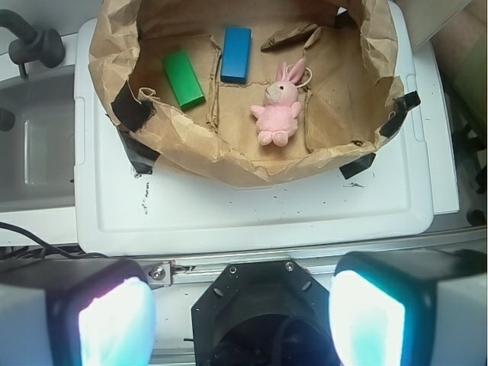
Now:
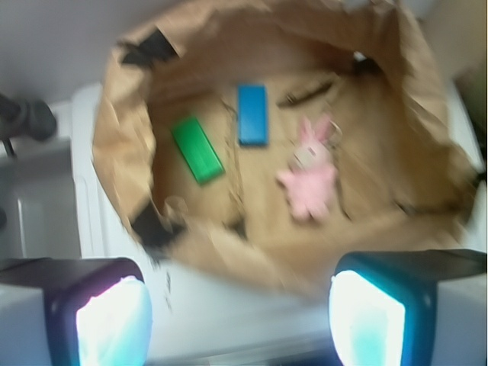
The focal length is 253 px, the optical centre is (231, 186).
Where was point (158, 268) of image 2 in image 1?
[139, 178]
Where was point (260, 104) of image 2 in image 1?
[244, 45]
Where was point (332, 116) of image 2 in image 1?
[306, 61]
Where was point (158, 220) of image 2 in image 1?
[132, 104]
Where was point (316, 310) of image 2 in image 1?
[271, 230]
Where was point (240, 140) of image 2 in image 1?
[221, 75]
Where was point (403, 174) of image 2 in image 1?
[364, 119]
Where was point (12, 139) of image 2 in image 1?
[26, 64]
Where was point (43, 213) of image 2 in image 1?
[47, 132]
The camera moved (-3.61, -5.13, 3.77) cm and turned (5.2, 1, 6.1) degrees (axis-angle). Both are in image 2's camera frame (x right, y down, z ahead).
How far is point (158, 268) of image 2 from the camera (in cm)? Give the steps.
Match in image 1: (139, 178)
Lens distortion: small
Without the rotation = (139, 178) rotated by (-5.2, -1, -6.1) degrees = (135, 211)
Shift in y = 211 - 268 = -57 px
Pixels from centre = 211 - 186 = 25 px
Depth = (focal length * move down - pixels from centre * move ahead) / shift = (253 * (-5.13) - 25 * 3.77) / (-57) = (-1297.89 - 94.25) / (-57) = -1392.14 / (-57) = 24.4 cm
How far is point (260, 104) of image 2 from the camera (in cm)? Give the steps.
Match in image 1: (244, 45)
Lens distortion: small
Without the rotation = (244, 45) rotated by (-5.2, -1, -6.1) degrees = (226, 73)
Shift in x = 226 - 260 = -34 px
Pixels from centre = 226 - 231 = -5 px
Depth = (focal length * move right - pixels from centre * move ahead) / shift = (253 * (-3.61) - (-5) * 3.77) / (-34) = (-913.33 - (-18.85)) / (-34) = -894.48 / (-34) = 26.3 cm
